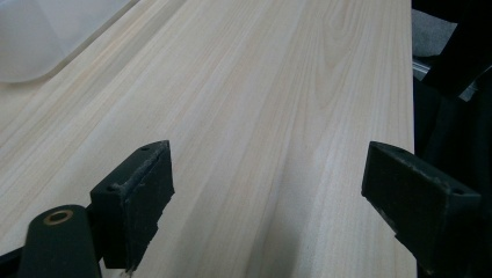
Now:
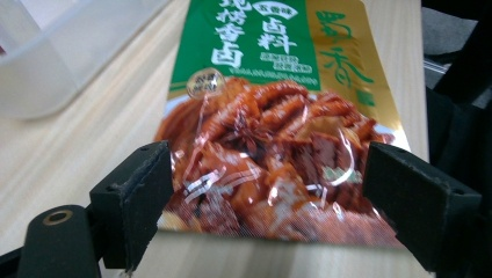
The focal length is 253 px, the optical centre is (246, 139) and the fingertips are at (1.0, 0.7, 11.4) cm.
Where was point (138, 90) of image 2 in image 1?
[128, 62]
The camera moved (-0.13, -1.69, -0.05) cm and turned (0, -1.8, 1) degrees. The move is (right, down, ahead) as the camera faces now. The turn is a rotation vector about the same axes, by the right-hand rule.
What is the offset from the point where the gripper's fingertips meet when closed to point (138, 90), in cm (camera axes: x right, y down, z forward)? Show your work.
In image 1: (128, 62)
Lens distortion: small
Corrected for the turn = (128, 62) rotated by (0, 1.8, -1) degrees = (136, 65)
Disparity in y = 65 − 90 = -25 px
Pixels from centre = 65 − 139 = -74 px
Depth = (focal length × move down − pixels from centre × move ahead) ÷ disparity = (253 × (-1.69) − (-74) × (-0.05)) ÷ (-25) = (-427.57 − 3.7) ÷ (-25) = -431.27 ÷ (-25) = 17.3 cm
Right of the camera = (x − centre x) × depth ÷ focal length = (138 − 246) × 17.3 ÷ 253 = -7.4 cm
Down from the camera = (y − centre y) × depth ÷ focal length = (90 − 139) × 17.3 ÷ 253 = -3.4 cm
Offset = (right, down, depth) − fingertips = (-7.4, -3.4, 17.3) − (1.0, 0.7, 11.4) = (-8.4, -4.1, 5.9) cm
Between the fingers? no
